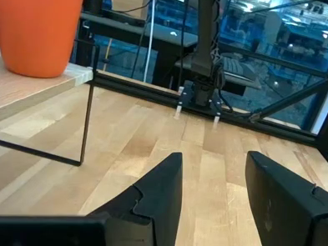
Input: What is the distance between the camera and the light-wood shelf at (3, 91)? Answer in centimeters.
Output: Estimated at 23.6 cm.
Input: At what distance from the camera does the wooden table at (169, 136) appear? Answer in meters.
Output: Roughly 0.598 m.
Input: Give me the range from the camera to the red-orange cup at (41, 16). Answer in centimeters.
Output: 25.3 cm from the camera.
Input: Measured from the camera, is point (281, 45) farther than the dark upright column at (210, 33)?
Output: yes
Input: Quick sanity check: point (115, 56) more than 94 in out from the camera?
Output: no
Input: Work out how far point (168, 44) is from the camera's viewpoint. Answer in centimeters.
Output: Approximately 112.2 cm.
